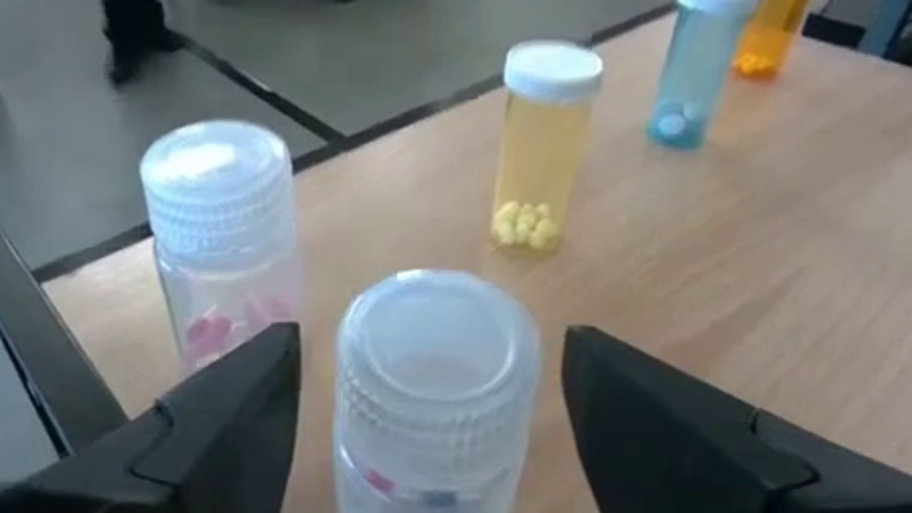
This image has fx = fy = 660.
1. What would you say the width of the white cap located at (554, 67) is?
25 millimeters
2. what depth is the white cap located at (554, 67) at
178 millimeters
